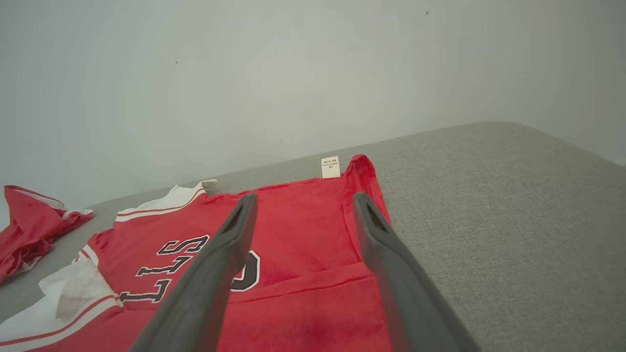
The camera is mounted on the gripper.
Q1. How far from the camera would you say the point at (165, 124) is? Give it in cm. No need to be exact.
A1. That's 65 cm.

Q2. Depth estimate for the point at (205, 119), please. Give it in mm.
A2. About 630 mm.

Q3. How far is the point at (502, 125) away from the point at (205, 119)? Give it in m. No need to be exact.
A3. 0.66 m or so.

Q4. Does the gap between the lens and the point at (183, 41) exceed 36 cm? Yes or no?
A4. Yes.

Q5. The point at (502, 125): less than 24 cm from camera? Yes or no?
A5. No.

